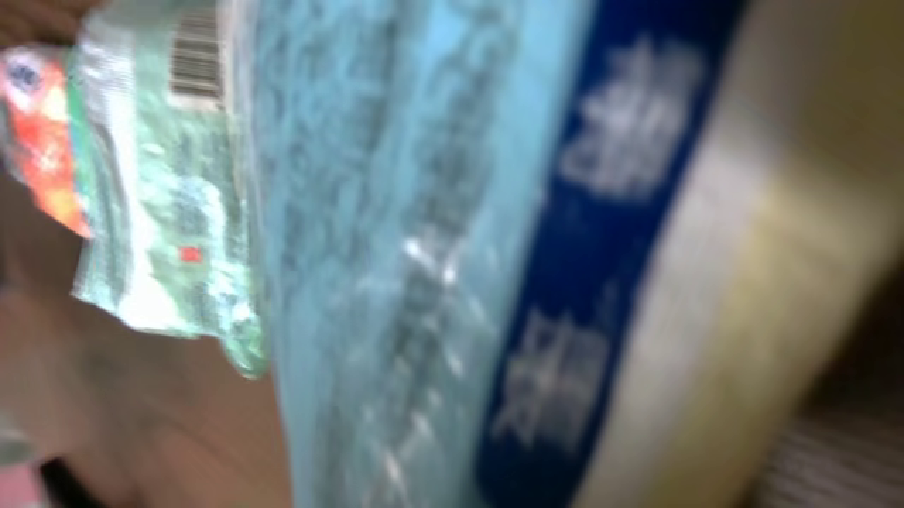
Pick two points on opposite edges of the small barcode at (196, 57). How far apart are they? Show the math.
Actual size ~ 1.2 cm
Edges: (171, 57), (219, 57)
Apparent size = 219 - 171 = 48 px
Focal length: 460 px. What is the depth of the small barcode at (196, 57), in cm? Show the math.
Distance from the camera = focal length * actual size / apparent size = 460 * 1.2 / 48 = 11.5 cm
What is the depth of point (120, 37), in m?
0.117
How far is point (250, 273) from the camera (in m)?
0.141
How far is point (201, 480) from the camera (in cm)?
25.6
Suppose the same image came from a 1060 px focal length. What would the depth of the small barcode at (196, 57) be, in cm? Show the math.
Distance from the camera = focal length * actual size / apparent size = 1060 * 1.2 / 48 = 26.5 cm
